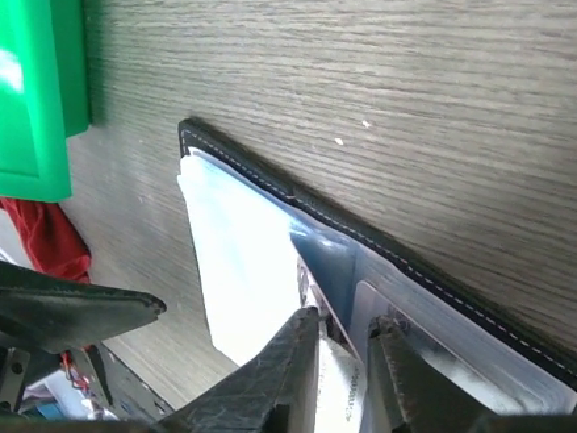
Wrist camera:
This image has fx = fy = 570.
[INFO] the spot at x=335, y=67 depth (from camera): 0.137 m
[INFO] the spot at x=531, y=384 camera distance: 0.119 m
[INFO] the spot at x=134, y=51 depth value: 0.215 m
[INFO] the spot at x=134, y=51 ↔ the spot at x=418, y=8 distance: 0.132 m
